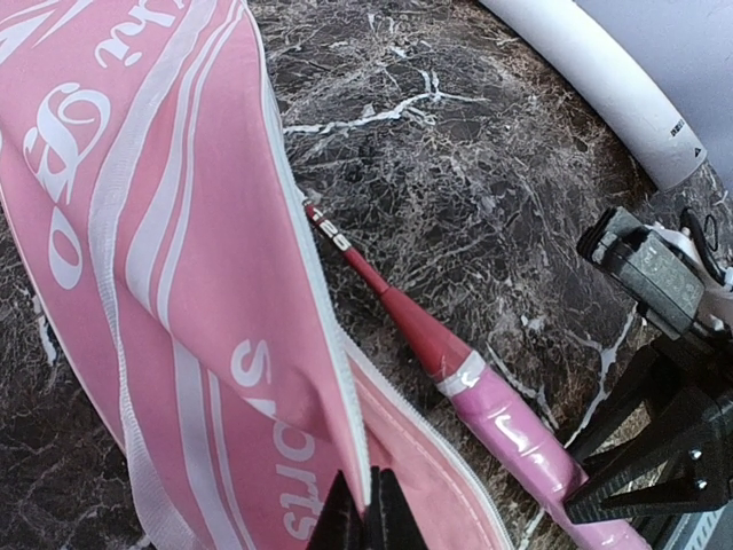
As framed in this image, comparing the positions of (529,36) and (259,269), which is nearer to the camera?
(259,269)

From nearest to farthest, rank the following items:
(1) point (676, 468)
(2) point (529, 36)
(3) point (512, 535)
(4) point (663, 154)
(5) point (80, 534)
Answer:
(5) point (80, 534), (3) point (512, 535), (1) point (676, 468), (4) point (663, 154), (2) point (529, 36)

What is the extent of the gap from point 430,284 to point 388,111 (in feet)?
0.385

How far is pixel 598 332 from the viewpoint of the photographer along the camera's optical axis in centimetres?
22.8

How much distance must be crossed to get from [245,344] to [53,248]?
0.127 m

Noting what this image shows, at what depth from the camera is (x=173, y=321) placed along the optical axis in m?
0.125

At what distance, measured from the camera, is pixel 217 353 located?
0.126 meters

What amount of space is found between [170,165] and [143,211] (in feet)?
0.071

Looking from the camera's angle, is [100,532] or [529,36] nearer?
[100,532]

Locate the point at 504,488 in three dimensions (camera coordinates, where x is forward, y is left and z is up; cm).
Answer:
(18.1, -8.0, -11.5)

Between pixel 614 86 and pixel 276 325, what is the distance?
1.141 ft

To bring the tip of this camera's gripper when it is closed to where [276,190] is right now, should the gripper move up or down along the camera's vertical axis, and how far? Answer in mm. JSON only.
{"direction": "up", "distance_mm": 86}

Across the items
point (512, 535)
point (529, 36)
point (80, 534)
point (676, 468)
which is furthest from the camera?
point (529, 36)

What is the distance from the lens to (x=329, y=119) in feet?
0.745

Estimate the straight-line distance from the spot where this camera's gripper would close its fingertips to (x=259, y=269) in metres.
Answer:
0.080

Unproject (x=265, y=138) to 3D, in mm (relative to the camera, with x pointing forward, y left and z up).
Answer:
(149, 37, 56)

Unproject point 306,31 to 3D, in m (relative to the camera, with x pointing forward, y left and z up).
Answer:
(0.250, 0.037, 0.181)

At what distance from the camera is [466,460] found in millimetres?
182

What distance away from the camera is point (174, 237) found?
0.135m

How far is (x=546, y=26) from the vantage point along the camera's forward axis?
0.926 feet

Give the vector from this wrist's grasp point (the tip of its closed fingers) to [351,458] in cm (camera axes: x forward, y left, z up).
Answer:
(-1.3, 0.4, 1.5)

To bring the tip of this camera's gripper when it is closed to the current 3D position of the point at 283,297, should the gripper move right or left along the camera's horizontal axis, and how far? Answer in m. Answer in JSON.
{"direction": "left", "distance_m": 0.027}

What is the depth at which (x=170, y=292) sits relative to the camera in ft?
0.419

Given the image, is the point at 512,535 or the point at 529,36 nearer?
the point at 512,535

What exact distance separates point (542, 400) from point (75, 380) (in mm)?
248

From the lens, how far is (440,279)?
210 millimetres

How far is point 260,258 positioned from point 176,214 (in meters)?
0.038
